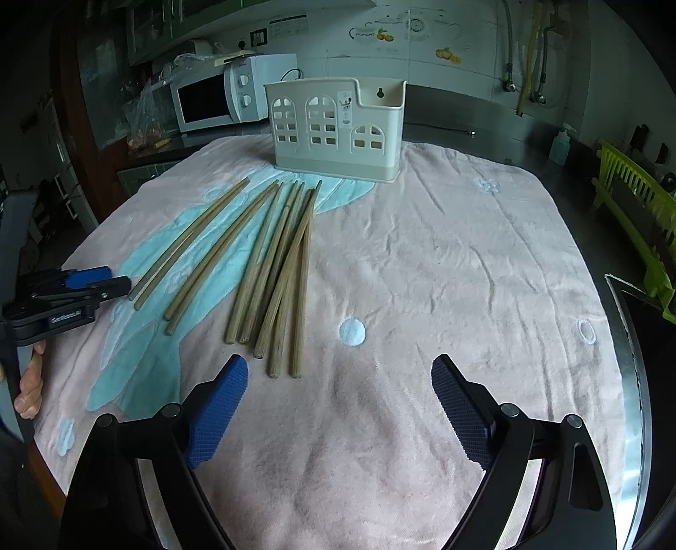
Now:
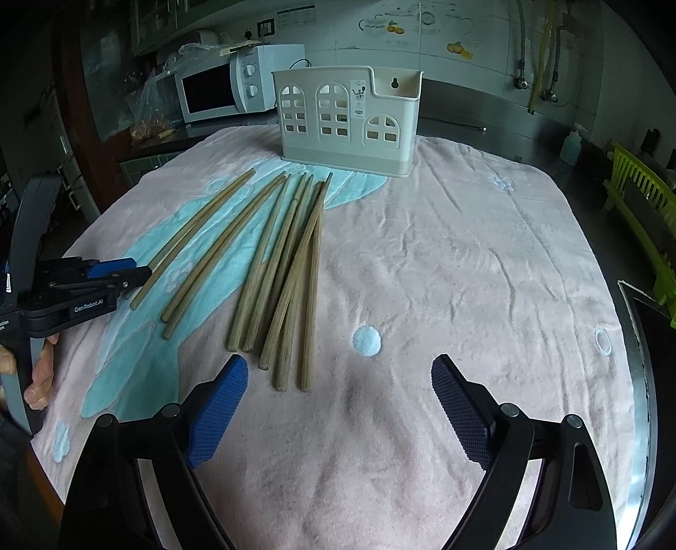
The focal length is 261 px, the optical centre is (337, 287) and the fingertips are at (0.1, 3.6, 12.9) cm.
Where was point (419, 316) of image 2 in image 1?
[401, 309]
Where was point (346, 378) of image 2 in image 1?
[333, 365]
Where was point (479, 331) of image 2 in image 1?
[458, 322]
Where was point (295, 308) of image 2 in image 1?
[287, 304]
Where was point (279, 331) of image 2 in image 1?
[272, 324]
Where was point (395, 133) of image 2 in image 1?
[381, 141]
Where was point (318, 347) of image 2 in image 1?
[307, 338]
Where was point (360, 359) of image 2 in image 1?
[346, 348]
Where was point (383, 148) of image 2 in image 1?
[370, 156]
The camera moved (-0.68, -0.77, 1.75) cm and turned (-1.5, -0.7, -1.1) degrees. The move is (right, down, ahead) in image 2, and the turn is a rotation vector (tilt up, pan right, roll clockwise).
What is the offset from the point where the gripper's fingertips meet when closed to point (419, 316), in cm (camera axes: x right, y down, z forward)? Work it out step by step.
Same point in image 1: (401, 309)
Lens distortion: too large to triangulate
Depth: about 17.3 cm
Right of the camera: about 5.7 cm
Down from the camera: about 2.0 cm
Offset = (right, down, depth) - fingertips = (5.7, 2.0, 17.3) - (0.1, 3.6, 12.9) = (5.6, -1.6, 4.4) cm
Would closing now pinch that exact spot? no
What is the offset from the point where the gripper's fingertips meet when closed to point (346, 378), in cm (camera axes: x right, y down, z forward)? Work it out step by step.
Same point in image 1: (333, 365)
Lens distortion: too large to triangulate
Depth: about 14.7 cm
Right of the camera: about 0.6 cm
Down from the camera: about 5.3 cm
Offset = (right, down, depth) - fingertips = (0.6, 5.3, 14.7) - (0.1, 3.6, 12.9) = (0.5, 1.7, 1.8) cm
Would closing now pinch that exact spot? no
